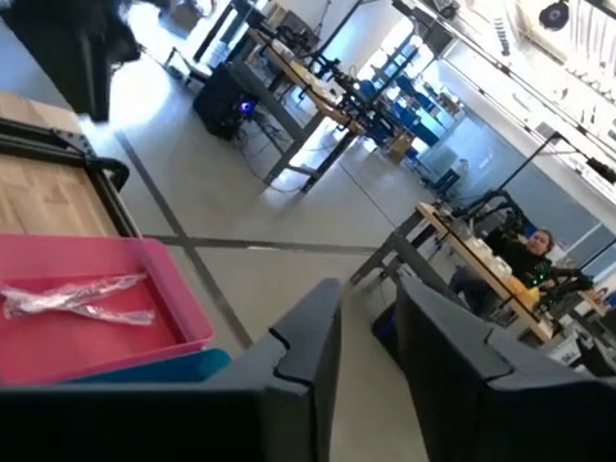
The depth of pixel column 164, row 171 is 271 centimetres.
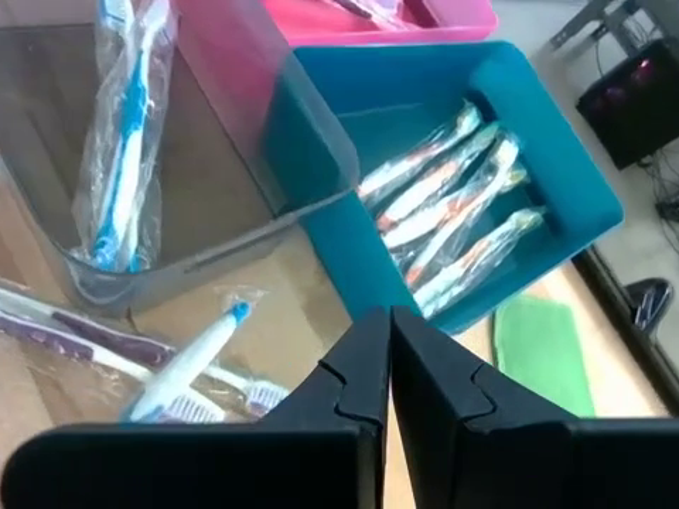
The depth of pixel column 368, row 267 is 25 centimetres.
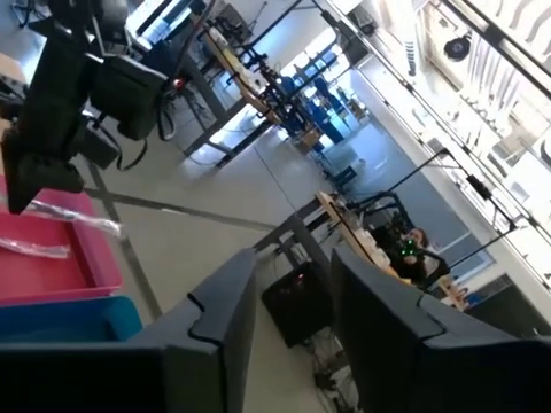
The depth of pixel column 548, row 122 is 360 centimetres.
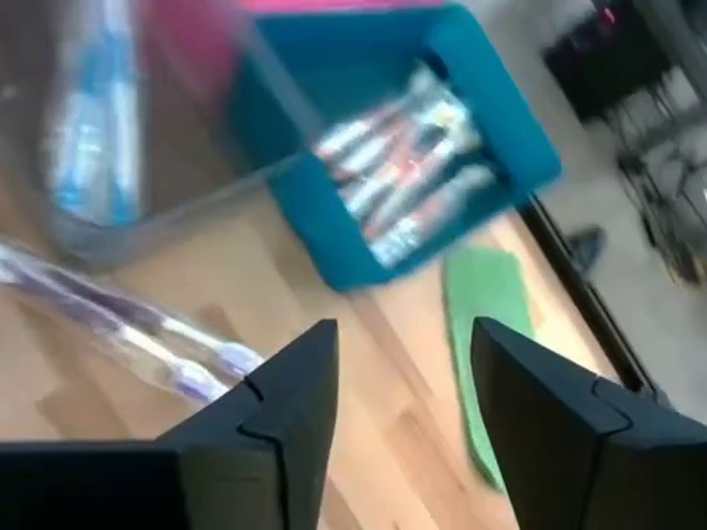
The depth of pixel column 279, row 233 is 33 centimetres.
